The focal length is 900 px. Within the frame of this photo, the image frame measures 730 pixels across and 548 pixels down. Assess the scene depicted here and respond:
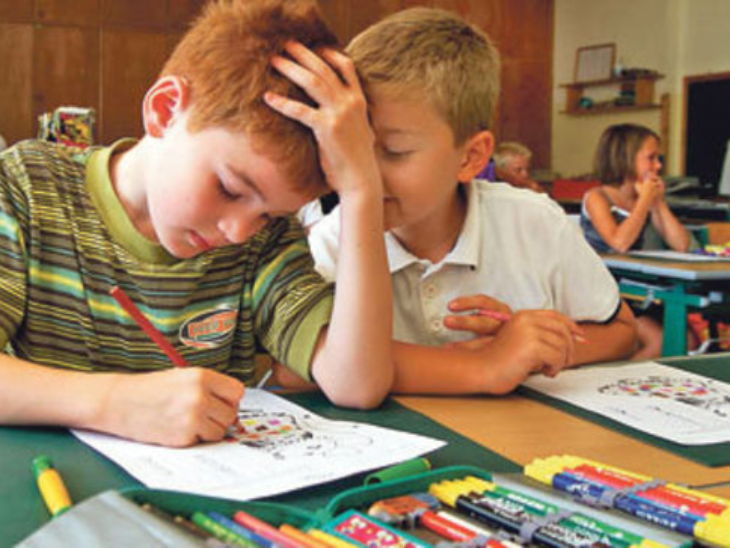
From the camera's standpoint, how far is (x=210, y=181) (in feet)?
2.94

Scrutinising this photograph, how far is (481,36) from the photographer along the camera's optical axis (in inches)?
51.9

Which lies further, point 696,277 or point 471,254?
point 696,277

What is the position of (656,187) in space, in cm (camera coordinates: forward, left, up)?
(388, -125, 37)

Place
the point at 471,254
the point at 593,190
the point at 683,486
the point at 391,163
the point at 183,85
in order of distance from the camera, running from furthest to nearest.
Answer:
1. the point at 593,190
2. the point at 471,254
3. the point at 391,163
4. the point at 183,85
5. the point at 683,486

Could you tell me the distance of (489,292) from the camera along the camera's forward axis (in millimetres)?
1411

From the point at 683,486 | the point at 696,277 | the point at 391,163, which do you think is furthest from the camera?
the point at 696,277

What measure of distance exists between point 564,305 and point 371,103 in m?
0.55

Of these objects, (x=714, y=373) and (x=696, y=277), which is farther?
(x=696, y=277)

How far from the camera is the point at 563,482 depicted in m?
0.71

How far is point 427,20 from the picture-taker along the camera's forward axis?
126cm

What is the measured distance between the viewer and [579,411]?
1.03m

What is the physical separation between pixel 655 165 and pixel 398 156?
3.15m

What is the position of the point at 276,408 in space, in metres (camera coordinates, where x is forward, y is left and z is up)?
(0.99, 0.10, -0.15)

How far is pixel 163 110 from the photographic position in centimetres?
95

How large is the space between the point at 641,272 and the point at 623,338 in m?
1.76

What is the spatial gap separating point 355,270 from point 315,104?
0.65 ft

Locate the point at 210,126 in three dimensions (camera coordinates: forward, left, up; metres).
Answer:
(0.90, 0.15, 0.15)

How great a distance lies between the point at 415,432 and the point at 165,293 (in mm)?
358

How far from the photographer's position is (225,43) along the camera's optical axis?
954 millimetres

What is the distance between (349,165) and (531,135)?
7.66 m

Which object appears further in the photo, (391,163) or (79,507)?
(391,163)

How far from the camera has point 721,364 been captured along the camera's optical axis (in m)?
1.30
